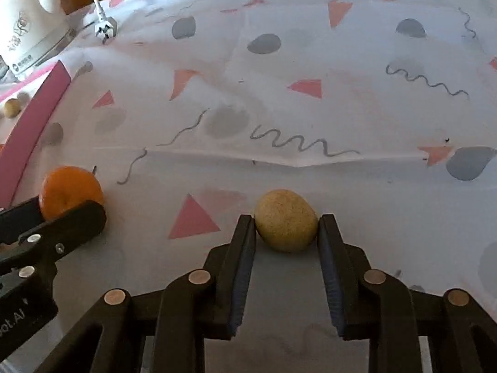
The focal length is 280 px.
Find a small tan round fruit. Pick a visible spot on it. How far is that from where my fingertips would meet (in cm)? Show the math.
Where the fingertips would meet: pixel (288, 225), depth ≈ 12.9 cm
Small tan round fruit: pixel (285, 217), depth ≈ 11.2 cm
Forward = object depth - fingertip depth = 11.2 - 12.9 = -1.7 cm
Right of the fingertips ≈ -0.1 cm
Down from the fingertips ≈ -0.8 cm
Distance = √(forward² + right² + down²) = √((-1.7)² + (-0.1)² + (-0.8)²) = 1.9 cm
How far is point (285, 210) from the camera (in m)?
0.113
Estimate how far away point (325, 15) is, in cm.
24.7
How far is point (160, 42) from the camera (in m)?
0.266
